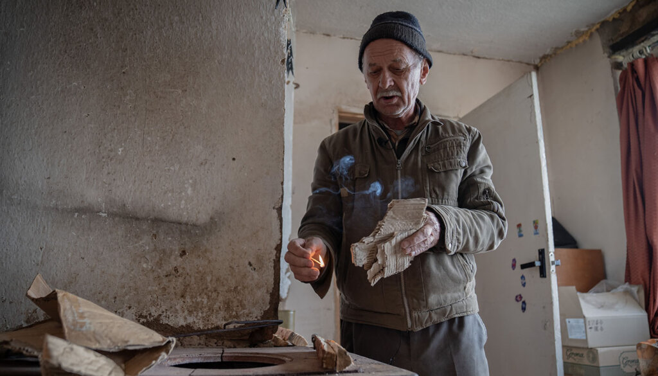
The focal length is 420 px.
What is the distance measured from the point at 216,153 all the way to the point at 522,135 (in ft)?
9.11

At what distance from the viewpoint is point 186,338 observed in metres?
1.42

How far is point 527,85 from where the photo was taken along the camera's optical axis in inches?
134

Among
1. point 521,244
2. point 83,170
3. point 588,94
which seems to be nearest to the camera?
point 83,170

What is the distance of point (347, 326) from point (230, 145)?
852mm

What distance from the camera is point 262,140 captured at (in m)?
1.61

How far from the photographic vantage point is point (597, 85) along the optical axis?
172 inches

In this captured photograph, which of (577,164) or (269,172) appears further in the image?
(577,164)

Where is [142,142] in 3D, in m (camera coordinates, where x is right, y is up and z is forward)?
(-0.66, 0.16, 1.52)

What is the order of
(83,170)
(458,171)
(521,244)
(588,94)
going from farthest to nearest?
(588,94), (521,244), (458,171), (83,170)

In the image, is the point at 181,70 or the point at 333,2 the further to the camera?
the point at 333,2

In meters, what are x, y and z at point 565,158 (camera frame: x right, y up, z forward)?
(2.62, 0.33, 4.70)

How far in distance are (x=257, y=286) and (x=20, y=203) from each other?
0.81 metres

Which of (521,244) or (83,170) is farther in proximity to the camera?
(521,244)

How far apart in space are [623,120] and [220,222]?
3991mm

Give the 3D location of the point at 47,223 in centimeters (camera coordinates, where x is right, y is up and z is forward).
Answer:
(-91, -11, 138)

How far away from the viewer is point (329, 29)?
4461 mm

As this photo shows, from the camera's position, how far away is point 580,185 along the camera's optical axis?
14.8 ft

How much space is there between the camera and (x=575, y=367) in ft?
11.4

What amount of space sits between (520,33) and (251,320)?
14.2 feet

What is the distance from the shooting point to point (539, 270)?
3.14 meters

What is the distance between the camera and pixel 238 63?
1647 millimetres

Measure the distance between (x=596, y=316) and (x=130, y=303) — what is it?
350cm
